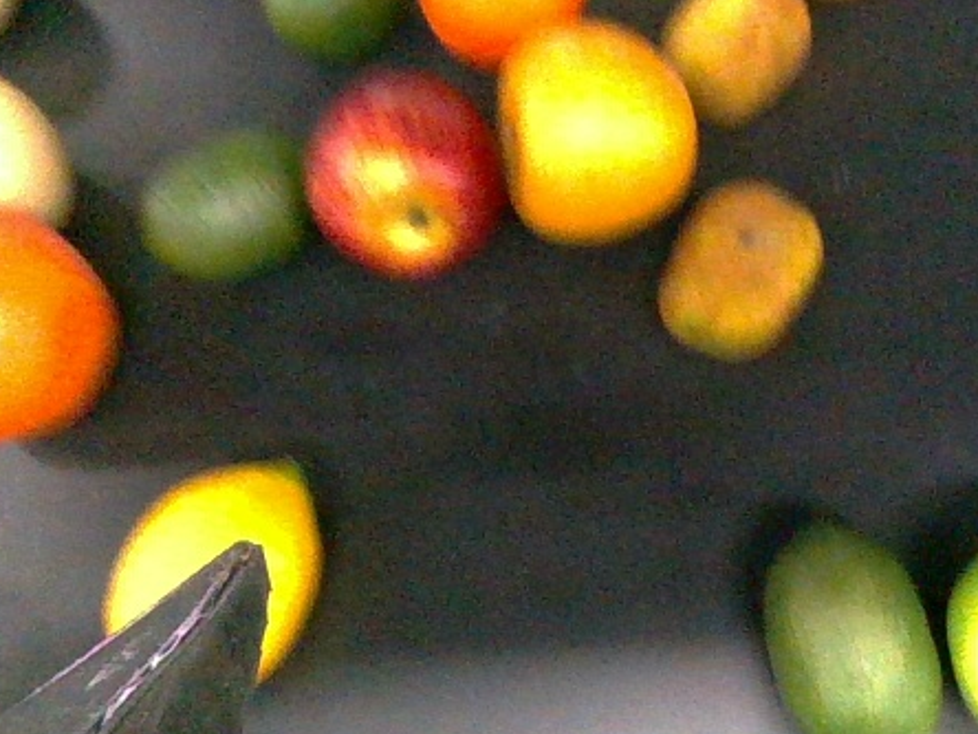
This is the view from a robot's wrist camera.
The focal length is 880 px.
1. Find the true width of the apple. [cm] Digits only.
7.0
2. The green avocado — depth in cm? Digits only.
25.3
